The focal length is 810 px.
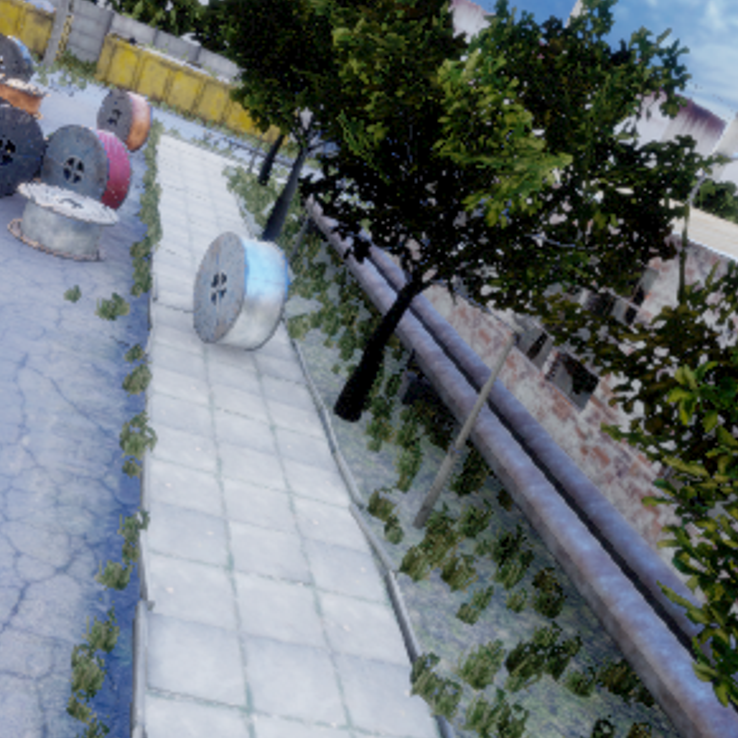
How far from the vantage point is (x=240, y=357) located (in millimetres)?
15032

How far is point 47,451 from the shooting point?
9.52 m

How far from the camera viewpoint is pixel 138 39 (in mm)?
51046

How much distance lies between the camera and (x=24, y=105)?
27.5 metres

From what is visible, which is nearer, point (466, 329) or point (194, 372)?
point (194, 372)

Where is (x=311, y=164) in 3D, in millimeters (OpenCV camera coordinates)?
(-3634, -12439, 48746)

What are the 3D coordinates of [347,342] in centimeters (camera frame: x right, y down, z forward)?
(-55, -62, 1796)

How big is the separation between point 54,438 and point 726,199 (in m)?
67.9

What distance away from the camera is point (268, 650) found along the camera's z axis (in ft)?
26.5

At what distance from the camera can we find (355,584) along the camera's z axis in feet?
32.2

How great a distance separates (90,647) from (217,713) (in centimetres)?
126

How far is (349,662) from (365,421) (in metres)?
6.63

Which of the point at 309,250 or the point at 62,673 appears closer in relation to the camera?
the point at 62,673

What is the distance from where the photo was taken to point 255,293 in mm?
14116

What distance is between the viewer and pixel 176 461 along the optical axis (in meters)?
10.6

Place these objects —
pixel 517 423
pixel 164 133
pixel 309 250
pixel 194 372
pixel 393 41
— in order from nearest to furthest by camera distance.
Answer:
pixel 393 41, pixel 194 372, pixel 517 423, pixel 309 250, pixel 164 133

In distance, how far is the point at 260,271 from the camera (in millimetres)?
14223

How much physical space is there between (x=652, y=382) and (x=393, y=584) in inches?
198

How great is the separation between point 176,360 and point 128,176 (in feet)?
23.7

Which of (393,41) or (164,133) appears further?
(164,133)

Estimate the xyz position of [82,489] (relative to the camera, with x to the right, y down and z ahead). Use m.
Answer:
(-3.32, 1.38, 9.14)

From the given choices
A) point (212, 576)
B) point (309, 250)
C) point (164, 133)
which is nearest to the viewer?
point (212, 576)

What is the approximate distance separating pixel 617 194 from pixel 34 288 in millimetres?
9643
